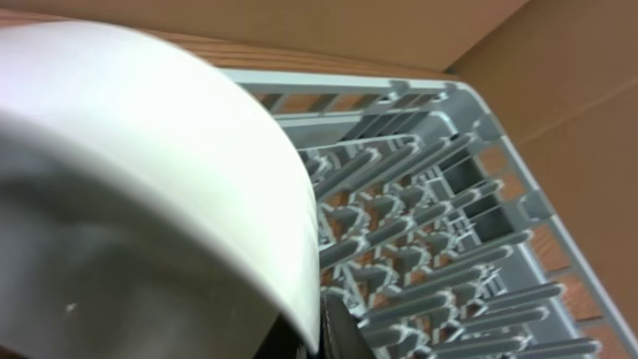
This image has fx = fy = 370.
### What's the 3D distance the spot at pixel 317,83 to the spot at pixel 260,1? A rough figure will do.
15 centimetres

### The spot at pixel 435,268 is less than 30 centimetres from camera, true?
no

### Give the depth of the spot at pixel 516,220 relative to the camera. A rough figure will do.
39 centimetres from the camera.

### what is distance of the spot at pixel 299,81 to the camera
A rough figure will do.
I'd say 23 centimetres.

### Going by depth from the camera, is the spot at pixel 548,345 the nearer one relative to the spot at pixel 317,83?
no

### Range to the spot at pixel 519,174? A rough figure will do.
I'd estimate 38 centimetres.

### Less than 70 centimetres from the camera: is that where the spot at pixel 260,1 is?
yes

